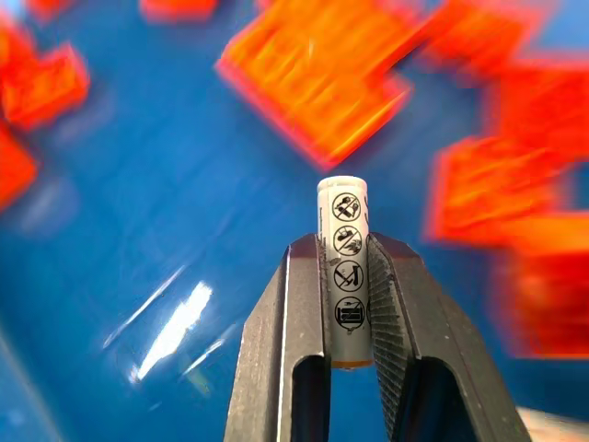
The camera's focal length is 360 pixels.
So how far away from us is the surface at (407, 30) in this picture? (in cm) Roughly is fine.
The distance from the camera to the surface at (407, 30) is 15cm.

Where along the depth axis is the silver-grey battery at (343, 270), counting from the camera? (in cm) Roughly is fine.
The silver-grey battery at (343, 270) lies at roughly 9cm from the camera.

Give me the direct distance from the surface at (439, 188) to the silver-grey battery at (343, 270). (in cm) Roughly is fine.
Between the surface at (439, 188) and the silver-grey battery at (343, 270), the distance is 6cm.

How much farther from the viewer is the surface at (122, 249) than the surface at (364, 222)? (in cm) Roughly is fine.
From the camera, the surface at (122, 249) is more distant than the surface at (364, 222) by 5cm.

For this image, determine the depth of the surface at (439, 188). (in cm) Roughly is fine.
The camera depth at the surface at (439, 188) is 13cm.

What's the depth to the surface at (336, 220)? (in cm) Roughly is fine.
The z-distance from the camera to the surface at (336, 220) is 10cm.

